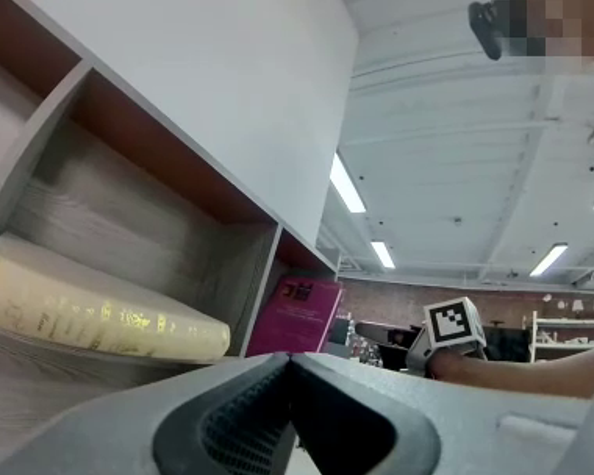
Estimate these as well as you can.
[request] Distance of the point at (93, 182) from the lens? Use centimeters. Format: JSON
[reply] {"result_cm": 24.1}
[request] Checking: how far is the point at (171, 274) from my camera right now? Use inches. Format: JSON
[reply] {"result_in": 13.5}
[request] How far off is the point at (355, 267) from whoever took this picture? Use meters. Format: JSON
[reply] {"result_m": 5.266}
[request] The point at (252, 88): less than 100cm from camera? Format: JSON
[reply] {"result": true}
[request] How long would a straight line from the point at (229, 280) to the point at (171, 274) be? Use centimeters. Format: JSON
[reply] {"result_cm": 9.3}
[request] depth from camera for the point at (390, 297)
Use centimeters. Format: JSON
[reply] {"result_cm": 485.2}
